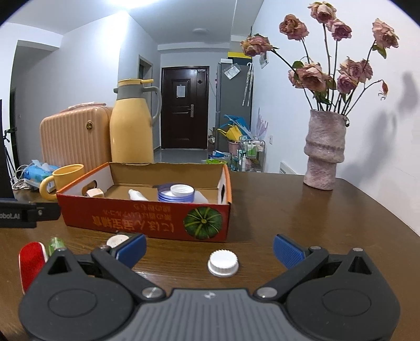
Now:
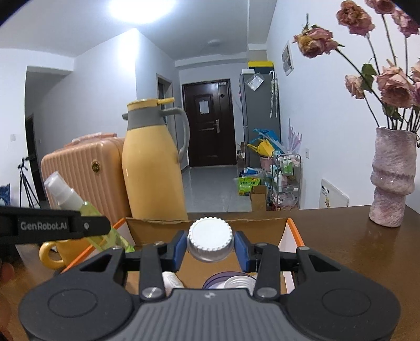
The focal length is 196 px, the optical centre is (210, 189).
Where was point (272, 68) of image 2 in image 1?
[250, 60]
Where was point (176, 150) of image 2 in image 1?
[150, 117]
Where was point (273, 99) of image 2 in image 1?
[247, 89]
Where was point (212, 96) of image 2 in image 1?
[190, 81]
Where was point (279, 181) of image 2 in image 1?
[243, 163]
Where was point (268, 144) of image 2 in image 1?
[237, 130]
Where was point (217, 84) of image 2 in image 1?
[196, 70]
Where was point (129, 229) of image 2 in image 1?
[110, 171]
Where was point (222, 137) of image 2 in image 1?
[196, 121]
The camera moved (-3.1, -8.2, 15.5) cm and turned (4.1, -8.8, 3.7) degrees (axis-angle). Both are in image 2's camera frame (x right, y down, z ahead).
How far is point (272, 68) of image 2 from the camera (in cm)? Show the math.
Same point in image 1: (250, 60)
Lens distortion: too large to triangulate
Estimated depth ≈ 248.3 cm
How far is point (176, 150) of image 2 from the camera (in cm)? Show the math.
Same point in image 1: (150, 117)
Lens distortion: too large to triangulate
Estimated depth ≈ 43.5 cm
